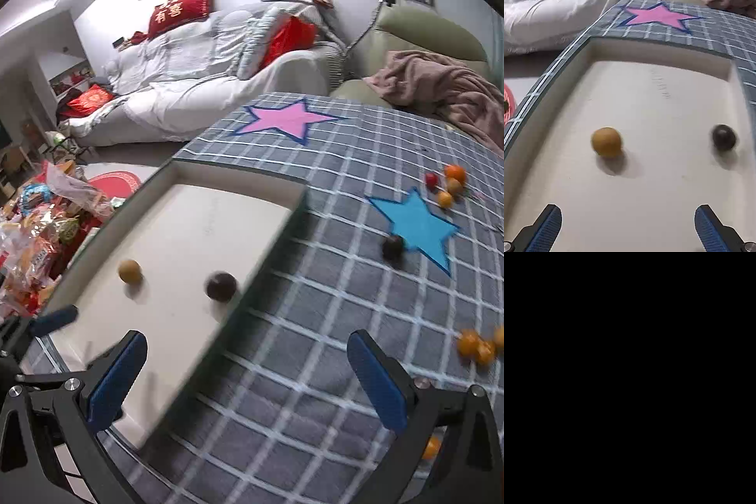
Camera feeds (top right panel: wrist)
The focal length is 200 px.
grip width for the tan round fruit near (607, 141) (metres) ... 0.026
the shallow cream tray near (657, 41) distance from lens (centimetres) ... 23.6
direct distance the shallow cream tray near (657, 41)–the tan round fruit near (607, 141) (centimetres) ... 17.5
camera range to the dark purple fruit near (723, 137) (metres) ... 0.157
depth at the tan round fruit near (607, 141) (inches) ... 6.1
